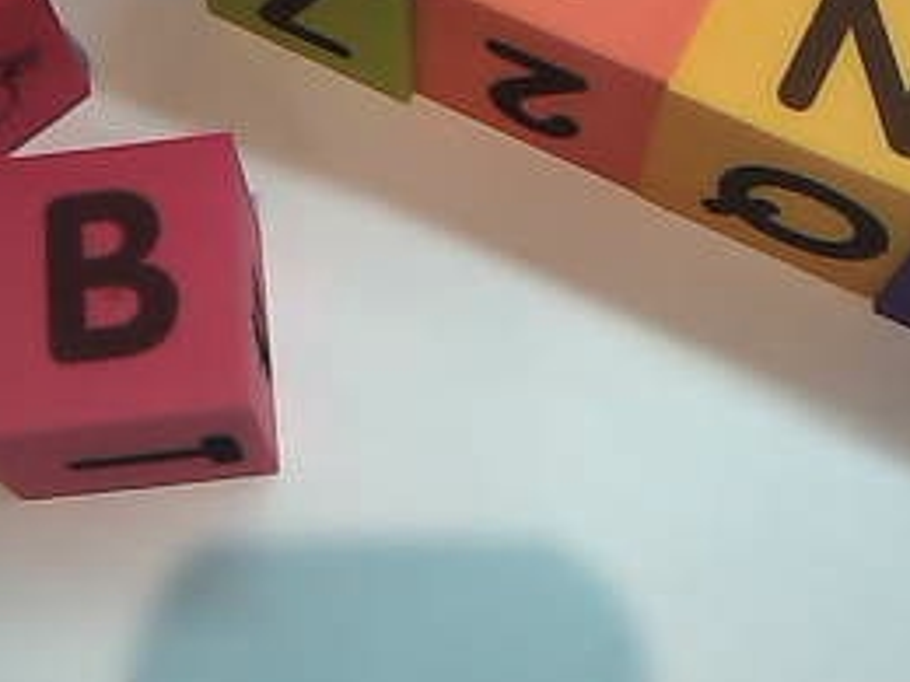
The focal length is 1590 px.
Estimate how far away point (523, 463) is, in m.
0.305
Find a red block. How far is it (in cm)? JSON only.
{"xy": [106, 288], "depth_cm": 27.0}
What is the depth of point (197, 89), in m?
0.339
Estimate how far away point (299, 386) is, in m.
0.313
